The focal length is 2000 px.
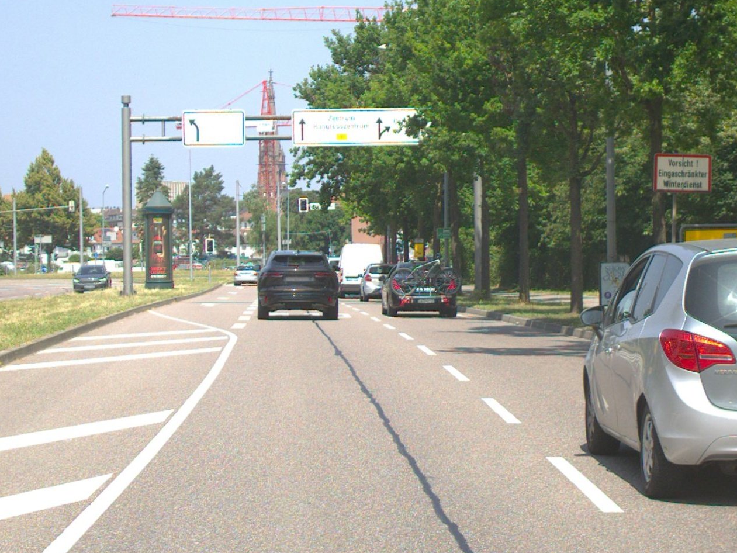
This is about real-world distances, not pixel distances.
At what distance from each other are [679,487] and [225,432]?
539 cm

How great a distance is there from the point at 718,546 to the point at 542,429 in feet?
20.4

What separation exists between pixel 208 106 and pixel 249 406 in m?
51.8

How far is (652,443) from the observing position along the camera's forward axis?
41.8 feet

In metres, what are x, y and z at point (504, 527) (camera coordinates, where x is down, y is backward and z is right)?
(1.35, -10.89, 0.74)

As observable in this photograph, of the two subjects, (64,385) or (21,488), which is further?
(64,385)

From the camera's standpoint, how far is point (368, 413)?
1822 centimetres

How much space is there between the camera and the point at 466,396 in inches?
796

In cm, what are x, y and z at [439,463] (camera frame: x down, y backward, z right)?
(130, -1401, 50)

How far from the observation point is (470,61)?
180 ft

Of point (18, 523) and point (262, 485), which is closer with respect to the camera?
point (18, 523)

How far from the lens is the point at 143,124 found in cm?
7027

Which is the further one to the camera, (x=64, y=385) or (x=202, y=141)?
(x=202, y=141)

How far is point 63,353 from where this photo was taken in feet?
91.7

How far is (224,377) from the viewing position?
2309cm

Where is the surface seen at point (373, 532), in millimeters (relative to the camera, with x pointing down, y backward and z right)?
(1338, -10541, 26)

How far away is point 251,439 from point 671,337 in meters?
4.59

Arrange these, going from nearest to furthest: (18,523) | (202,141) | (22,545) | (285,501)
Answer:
(22,545), (18,523), (285,501), (202,141)

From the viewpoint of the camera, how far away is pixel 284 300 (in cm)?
4663

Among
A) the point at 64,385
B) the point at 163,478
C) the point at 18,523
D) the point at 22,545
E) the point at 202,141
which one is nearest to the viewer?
the point at 22,545

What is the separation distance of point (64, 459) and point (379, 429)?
10.9ft

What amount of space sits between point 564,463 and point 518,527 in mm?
3167

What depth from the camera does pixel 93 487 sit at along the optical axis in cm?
1248
